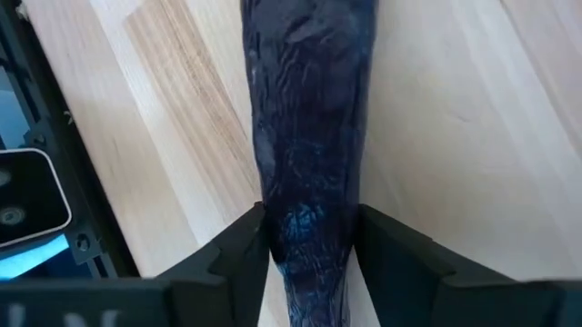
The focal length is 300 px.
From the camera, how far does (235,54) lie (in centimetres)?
10.0

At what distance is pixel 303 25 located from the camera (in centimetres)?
6.7

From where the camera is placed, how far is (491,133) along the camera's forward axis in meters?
0.08

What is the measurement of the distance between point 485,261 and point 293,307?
5.9 centimetres

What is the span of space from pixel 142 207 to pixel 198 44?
0.234 feet

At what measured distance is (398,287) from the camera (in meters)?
0.08

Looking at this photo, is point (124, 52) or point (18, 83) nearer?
point (124, 52)

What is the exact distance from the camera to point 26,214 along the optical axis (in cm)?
13.2

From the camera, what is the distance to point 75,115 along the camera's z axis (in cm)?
13.2

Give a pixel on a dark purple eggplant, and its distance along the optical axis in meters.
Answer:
[309, 136], 0.074 meters

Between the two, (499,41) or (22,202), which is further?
(22,202)

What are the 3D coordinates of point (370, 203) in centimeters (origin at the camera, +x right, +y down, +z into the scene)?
(2.7, 1.3, 9.8)

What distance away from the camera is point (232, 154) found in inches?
4.15

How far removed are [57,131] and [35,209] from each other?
1.50 inches

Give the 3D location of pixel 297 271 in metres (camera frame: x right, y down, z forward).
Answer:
(0.002, 0.033, 0.089)

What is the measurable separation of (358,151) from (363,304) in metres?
0.06

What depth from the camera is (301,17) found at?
0.217 ft

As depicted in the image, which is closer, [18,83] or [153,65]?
[153,65]
